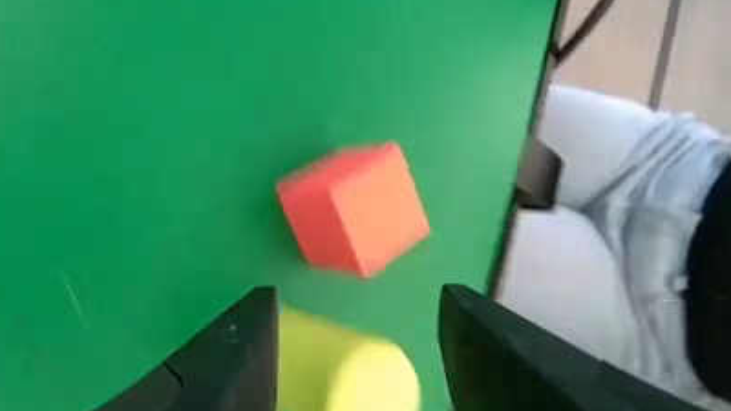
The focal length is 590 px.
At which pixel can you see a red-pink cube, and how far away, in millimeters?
(353, 209), 173 millimeters

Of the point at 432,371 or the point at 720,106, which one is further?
the point at 720,106

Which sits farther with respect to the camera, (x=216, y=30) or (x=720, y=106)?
(x=720, y=106)

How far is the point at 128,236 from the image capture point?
0.16m

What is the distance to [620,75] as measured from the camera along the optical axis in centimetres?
154.9

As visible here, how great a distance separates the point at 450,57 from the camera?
244 millimetres

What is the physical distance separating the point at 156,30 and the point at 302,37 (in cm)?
5.1

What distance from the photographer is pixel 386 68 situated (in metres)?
0.22

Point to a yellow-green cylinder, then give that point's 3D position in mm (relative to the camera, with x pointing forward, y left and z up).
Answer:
[344,393], at (136, 5, -43)

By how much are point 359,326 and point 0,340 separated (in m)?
0.12

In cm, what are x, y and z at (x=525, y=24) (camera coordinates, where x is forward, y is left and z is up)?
(27.2, -7.0, 8.0)

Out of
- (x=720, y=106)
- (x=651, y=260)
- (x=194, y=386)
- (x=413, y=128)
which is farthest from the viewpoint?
(x=720, y=106)

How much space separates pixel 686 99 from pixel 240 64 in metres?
1.82

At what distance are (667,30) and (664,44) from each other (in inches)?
1.94

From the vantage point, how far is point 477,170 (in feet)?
0.84

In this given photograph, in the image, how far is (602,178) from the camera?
758 mm

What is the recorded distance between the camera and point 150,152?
165 millimetres

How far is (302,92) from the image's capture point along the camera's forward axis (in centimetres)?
19.8

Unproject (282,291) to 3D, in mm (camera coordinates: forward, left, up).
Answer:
(195, 28, -28)
